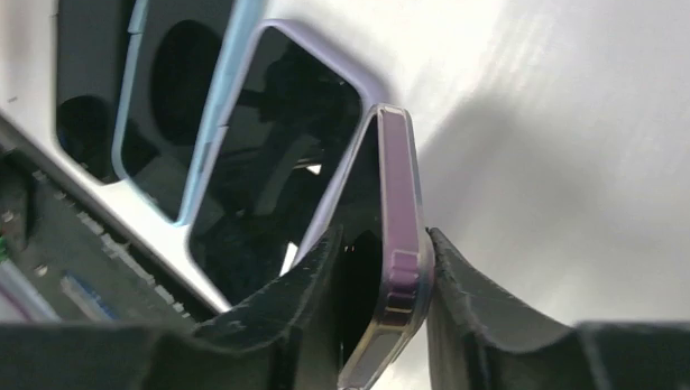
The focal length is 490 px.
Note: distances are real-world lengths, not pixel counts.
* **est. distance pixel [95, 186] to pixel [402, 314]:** 31.3 centimeters
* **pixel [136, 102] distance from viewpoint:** 29.0 centimeters
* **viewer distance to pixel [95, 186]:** 35.9 centimeters
